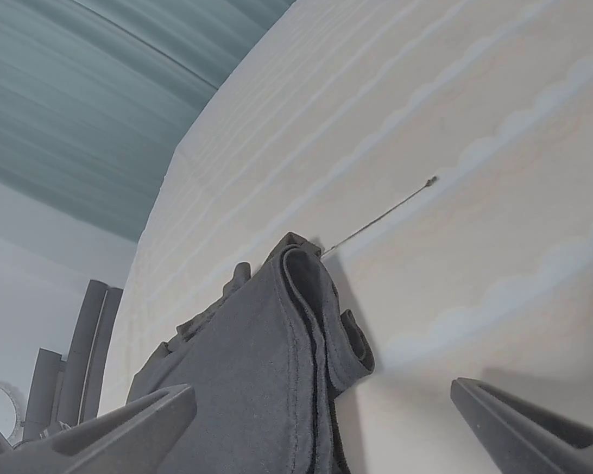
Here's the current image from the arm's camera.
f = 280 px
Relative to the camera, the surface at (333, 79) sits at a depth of 30.8 cm.
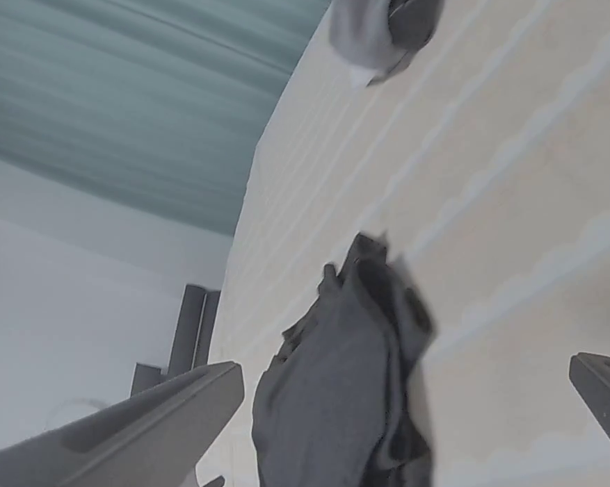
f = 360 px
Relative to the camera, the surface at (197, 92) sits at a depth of 185.9 cm.
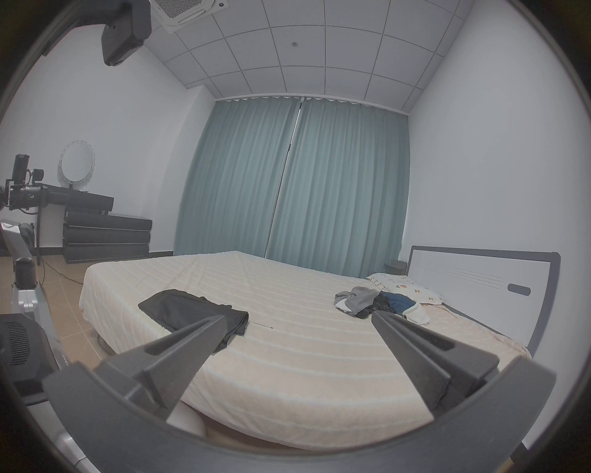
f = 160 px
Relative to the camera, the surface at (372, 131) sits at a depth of 187.2 cm.
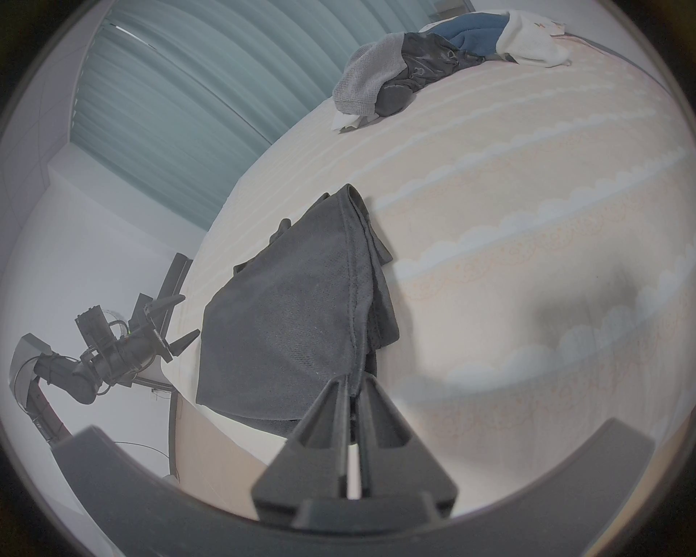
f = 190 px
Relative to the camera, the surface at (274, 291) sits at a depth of 15.8 cm.
